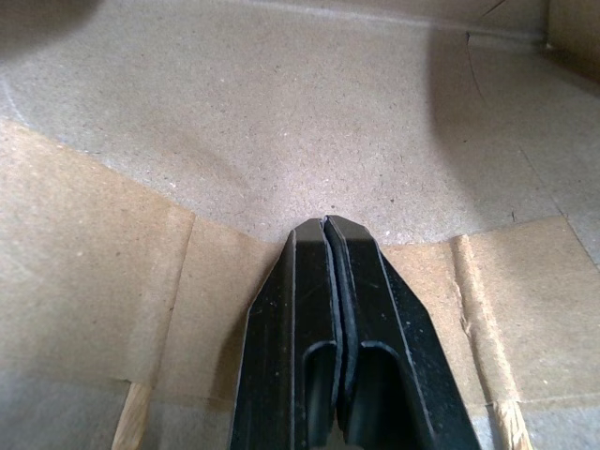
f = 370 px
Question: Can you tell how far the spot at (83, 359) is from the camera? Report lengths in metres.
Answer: Depth: 0.075 m.

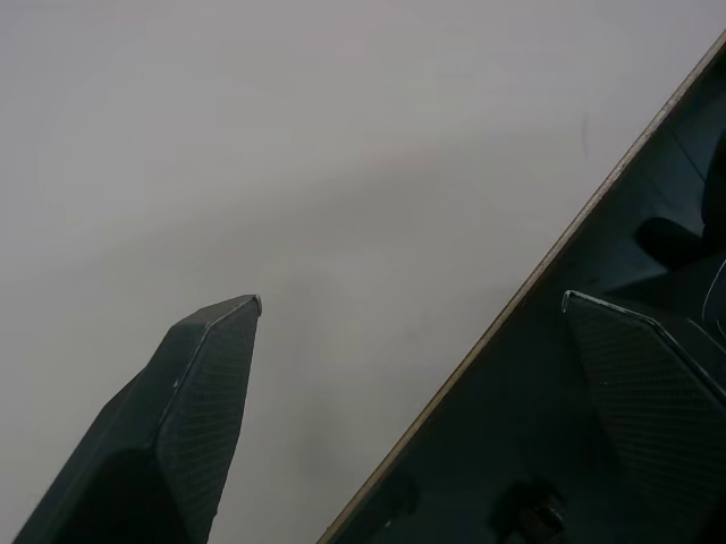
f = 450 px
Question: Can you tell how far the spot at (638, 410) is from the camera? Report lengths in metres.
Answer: Depth: 0.074 m.

